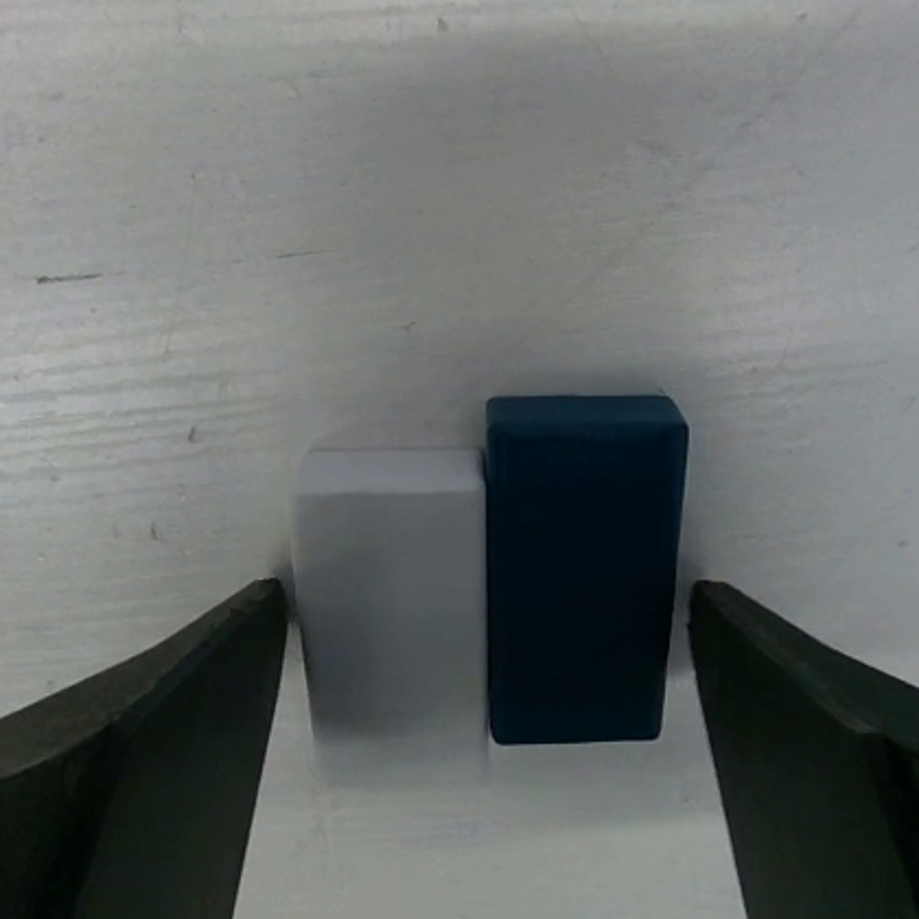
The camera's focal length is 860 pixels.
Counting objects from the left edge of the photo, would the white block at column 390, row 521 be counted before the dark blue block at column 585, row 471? yes
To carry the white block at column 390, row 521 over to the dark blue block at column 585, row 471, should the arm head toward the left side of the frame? no
